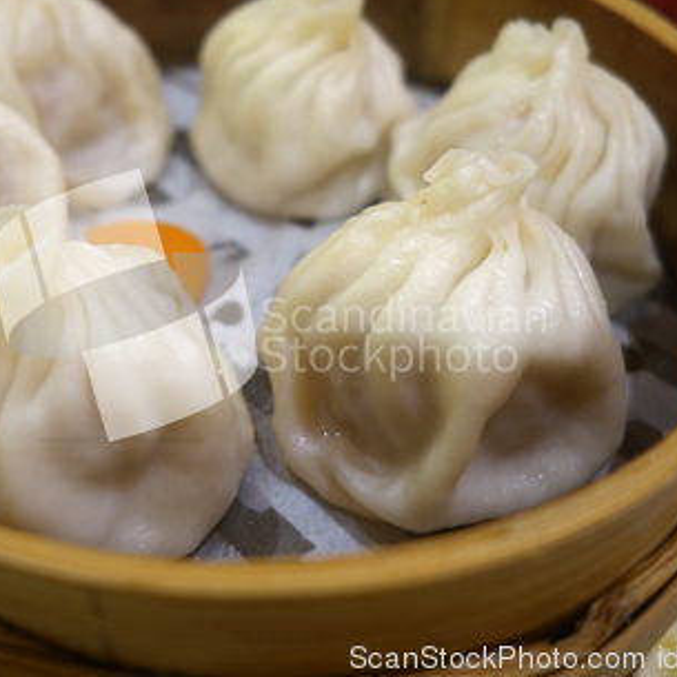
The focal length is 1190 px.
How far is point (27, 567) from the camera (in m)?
0.129
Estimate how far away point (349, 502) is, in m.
0.175
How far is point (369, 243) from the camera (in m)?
0.175
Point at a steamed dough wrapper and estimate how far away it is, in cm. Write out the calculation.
Position in the image: (447, 356)
Opposite edges: (336, 502), (544, 218)
Size in the image = √((544 − 336)² + (502 − 218)²) = 352 px
True size ≈ 5.0 cm
Distance from the camera = focal length × true size ÷ size in the image = 1190 × 5.0 ÷ 352 = 16.9 cm
